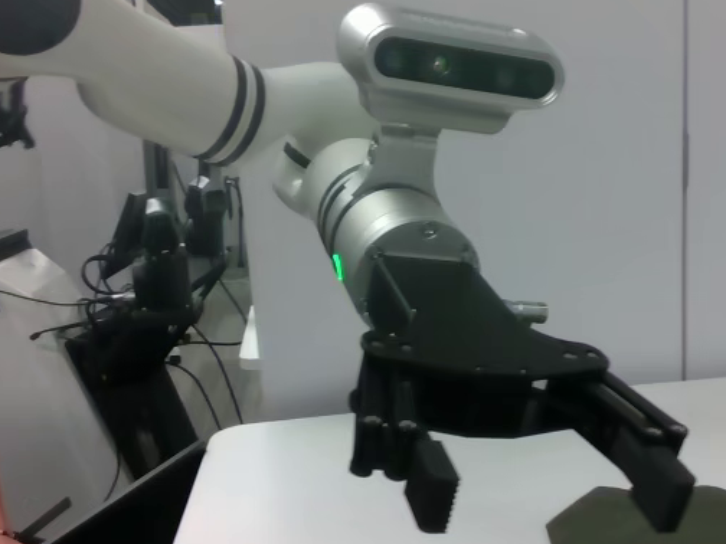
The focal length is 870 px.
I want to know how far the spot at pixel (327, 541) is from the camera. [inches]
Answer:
Roughly 22.2 in from the viewpoint.
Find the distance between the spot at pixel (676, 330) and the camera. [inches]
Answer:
Roughly 32.2 in.
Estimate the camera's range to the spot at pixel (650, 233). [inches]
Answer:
I'd estimate 31.4 in.
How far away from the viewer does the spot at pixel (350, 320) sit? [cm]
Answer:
Looks like 81.7 cm.
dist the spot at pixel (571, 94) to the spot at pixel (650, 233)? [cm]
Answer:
It comes to 15.0 cm.
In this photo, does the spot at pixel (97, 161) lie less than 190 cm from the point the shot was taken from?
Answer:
No
